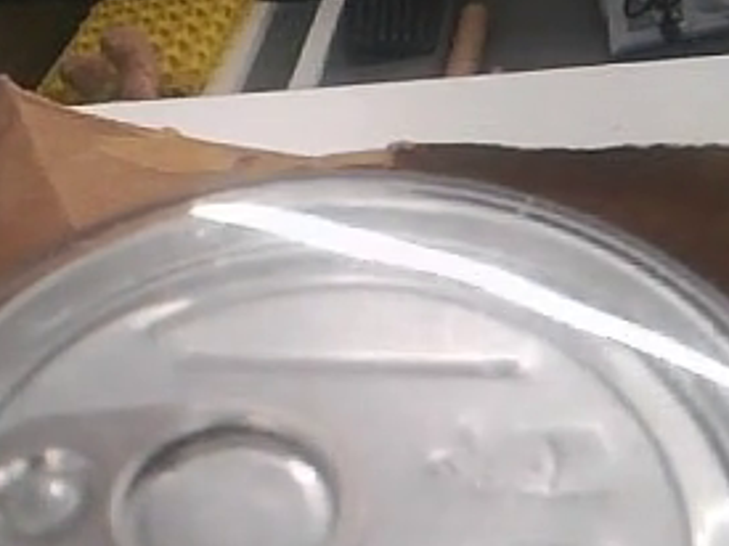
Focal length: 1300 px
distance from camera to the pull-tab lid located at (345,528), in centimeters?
8.9cm
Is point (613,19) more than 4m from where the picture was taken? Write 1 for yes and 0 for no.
0
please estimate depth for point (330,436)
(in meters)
0.095m
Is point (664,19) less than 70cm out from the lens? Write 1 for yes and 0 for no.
0
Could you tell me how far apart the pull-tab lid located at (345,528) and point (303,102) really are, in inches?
25.9in
